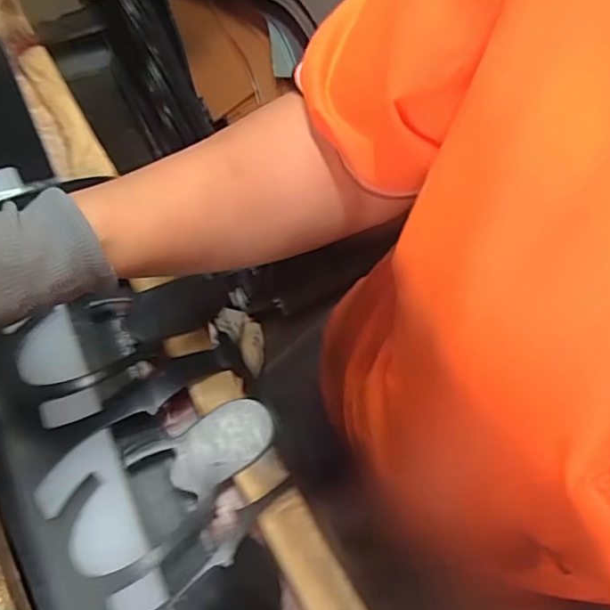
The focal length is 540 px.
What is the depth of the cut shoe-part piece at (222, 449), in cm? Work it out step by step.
Edges: (171, 482), (268, 410)
Physical size ≈ 8.3 cm
Size in pixels = sqrt((268 - 171)^2 + (482 - 410)^2) = 121 px
Distance = focal length * physical size / size in pixels = 540 * 8.3 / 121 = 37.0 cm
